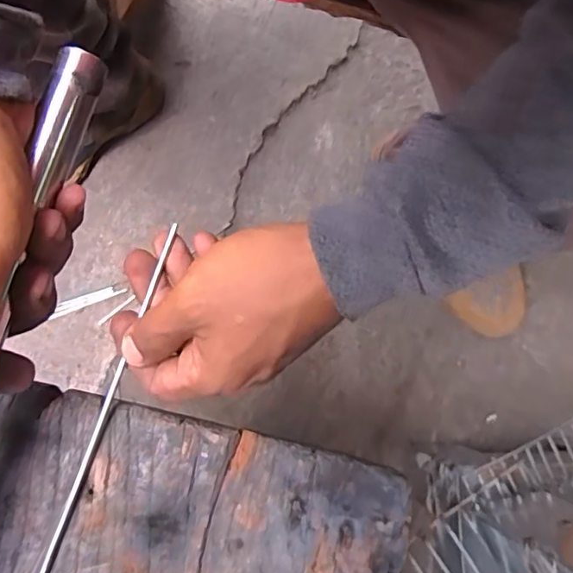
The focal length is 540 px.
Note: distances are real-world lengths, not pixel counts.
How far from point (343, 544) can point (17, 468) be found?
167mm

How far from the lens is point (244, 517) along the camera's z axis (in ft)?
0.94

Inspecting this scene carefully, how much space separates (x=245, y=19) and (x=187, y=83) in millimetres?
133

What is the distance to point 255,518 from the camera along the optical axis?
11.23 inches

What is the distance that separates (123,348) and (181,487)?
7.6cm

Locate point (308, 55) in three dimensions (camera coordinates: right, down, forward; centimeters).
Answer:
(3.1, -33.7, 75.5)

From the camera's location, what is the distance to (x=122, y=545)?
0.28 metres

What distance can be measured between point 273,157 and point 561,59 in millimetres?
553

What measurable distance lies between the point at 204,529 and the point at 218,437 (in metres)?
0.04

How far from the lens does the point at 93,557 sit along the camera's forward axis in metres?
0.28

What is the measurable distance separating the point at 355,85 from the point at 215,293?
610 mm

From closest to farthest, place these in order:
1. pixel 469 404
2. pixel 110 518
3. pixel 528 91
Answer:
pixel 528 91 < pixel 110 518 < pixel 469 404

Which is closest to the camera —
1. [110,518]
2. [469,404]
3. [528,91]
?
[528,91]

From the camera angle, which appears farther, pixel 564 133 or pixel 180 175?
pixel 180 175

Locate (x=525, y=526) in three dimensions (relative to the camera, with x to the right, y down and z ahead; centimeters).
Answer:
(20.0, 19.7, 49.9)

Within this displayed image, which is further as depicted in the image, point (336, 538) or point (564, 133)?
point (336, 538)

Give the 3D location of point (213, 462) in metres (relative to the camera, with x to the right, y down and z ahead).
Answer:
(-0.038, 0.087, 0.288)

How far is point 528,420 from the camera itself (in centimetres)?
71.3

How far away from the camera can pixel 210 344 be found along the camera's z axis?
242 millimetres

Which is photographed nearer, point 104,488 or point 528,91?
point 528,91

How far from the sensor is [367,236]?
0.716 ft

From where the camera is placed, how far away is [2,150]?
0.659ft

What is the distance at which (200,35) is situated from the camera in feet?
2.45
